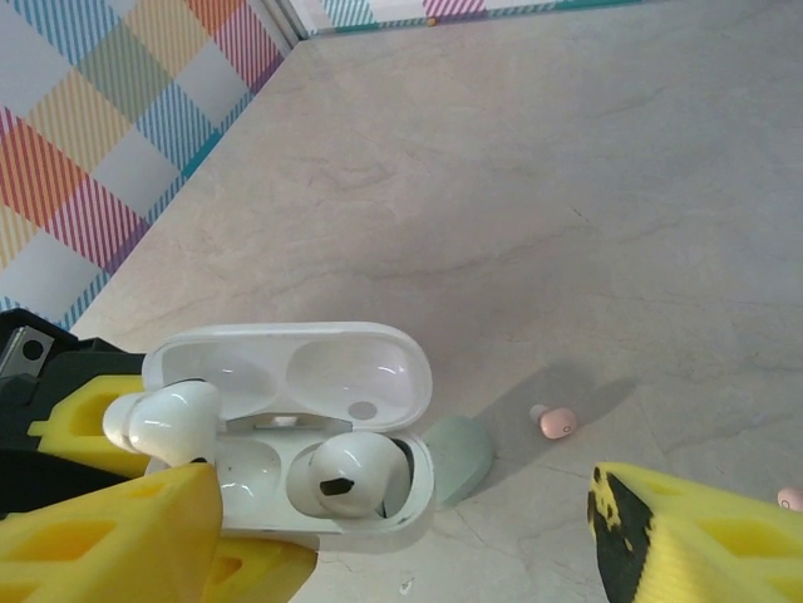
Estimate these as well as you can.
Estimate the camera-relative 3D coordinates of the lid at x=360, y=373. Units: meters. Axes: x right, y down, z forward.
[-0.007, 0.014, 0.098]
